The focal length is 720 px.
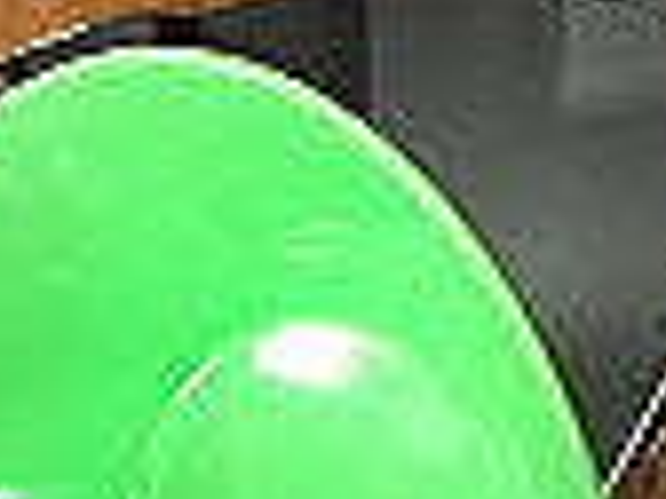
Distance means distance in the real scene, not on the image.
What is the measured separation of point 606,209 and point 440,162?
11.2 centimetres

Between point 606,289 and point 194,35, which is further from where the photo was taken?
point 194,35

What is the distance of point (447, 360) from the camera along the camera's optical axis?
0.150 metres

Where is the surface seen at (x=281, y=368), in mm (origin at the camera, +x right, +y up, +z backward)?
(-12, -29, -179)

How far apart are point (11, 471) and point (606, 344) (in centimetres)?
31.1

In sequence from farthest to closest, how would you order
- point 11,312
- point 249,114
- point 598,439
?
point 598,439 → point 11,312 → point 249,114

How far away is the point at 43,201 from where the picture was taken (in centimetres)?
18.3

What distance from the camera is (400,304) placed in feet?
0.512

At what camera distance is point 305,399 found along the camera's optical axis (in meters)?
0.174

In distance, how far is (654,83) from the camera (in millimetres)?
404

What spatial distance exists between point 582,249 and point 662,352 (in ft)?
0.248

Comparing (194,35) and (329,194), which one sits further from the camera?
(194,35)

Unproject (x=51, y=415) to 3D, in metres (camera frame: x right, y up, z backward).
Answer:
(-0.070, -0.042, -0.191)

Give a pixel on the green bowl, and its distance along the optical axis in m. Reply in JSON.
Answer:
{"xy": [178, 447], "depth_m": 0.191}

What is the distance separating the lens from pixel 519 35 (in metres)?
0.448

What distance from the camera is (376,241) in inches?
5.98

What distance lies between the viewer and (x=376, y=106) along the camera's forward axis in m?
0.495

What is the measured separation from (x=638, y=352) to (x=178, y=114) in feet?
1.023
